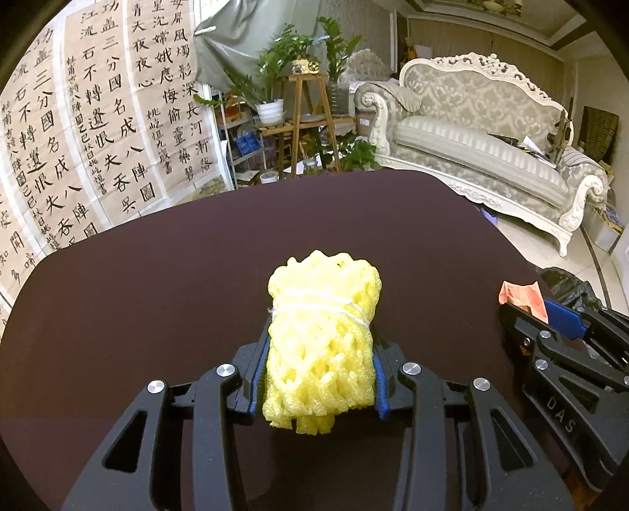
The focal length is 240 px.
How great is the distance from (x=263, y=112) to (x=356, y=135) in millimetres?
1728

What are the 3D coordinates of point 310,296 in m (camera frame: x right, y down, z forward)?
(-0.003, 0.012, 0.089)

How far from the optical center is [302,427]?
0.229ft

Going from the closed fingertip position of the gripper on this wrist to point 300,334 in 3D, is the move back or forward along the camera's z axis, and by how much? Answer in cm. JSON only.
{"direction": "back", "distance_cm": 5.2}

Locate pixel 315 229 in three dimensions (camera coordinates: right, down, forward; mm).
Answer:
(-3, -33, 223)

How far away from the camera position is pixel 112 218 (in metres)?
0.70

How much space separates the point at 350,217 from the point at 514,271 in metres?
0.17

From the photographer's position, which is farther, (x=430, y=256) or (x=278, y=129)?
(x=278, y=129)

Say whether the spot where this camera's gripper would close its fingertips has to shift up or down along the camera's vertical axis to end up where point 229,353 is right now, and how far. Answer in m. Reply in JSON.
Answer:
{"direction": "down", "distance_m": 0.022}

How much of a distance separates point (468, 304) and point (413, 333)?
5.5 centimetres

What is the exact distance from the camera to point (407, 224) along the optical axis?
22.6 centimetres

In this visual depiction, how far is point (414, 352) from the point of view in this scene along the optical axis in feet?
0.44

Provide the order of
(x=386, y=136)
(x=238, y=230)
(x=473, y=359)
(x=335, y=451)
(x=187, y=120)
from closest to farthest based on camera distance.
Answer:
(x=335, y=451)
(x=473, y=359)
(x=238, y=230)
(x=187, y=120)
(x=386, y=136)

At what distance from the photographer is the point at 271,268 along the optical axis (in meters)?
0.19

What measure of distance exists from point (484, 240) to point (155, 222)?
385 mm

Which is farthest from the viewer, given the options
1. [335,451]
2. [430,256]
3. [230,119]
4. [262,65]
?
[230,119]

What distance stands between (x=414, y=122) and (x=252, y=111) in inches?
39.37

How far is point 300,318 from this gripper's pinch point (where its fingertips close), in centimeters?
5.0

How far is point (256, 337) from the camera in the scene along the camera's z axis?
146 mm

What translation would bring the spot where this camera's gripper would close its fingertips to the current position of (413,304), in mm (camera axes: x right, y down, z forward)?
(68, -7, 28)

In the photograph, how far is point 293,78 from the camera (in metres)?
0.94

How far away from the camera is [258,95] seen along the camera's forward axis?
3.400 ft

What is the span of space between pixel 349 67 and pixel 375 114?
67.28 inches

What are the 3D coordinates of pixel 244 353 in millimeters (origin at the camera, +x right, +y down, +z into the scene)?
(-28, 34, 85)

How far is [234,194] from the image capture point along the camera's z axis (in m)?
0.28

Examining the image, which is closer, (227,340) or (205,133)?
(227,340)

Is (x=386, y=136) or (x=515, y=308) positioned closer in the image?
(x=515, y=308)
